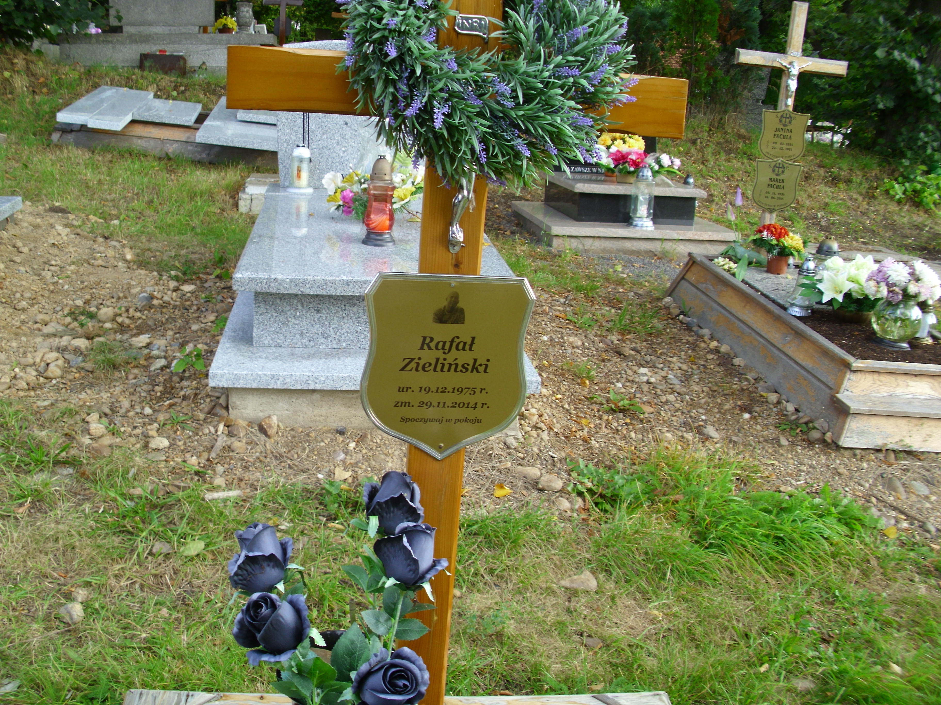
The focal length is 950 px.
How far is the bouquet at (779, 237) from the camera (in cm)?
477.2
